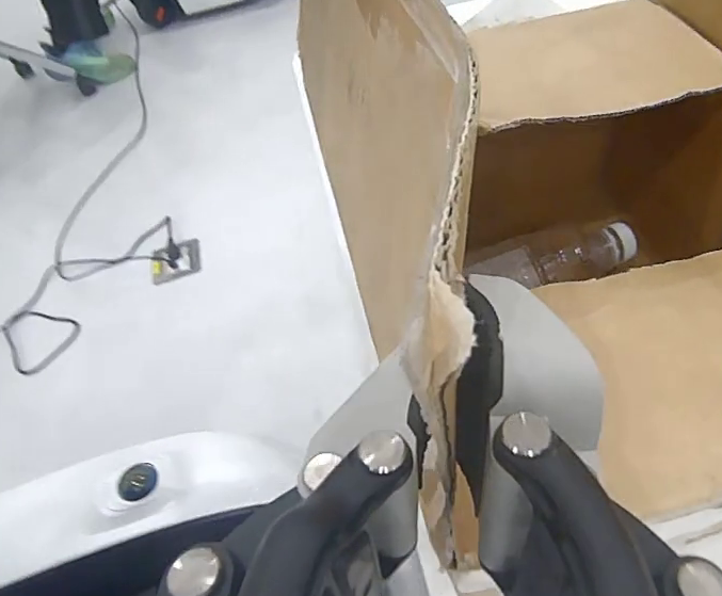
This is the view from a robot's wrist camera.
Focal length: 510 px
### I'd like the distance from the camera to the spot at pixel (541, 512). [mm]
Approximately 74mm.

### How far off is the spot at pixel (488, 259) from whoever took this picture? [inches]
That's 16.2in.

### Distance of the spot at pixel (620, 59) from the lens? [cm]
About 27.9cm.

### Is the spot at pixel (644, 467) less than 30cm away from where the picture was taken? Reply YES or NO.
YES

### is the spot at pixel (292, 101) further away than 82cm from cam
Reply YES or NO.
YES

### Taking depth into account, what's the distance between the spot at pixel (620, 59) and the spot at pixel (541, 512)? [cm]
It's about 29.4cm.

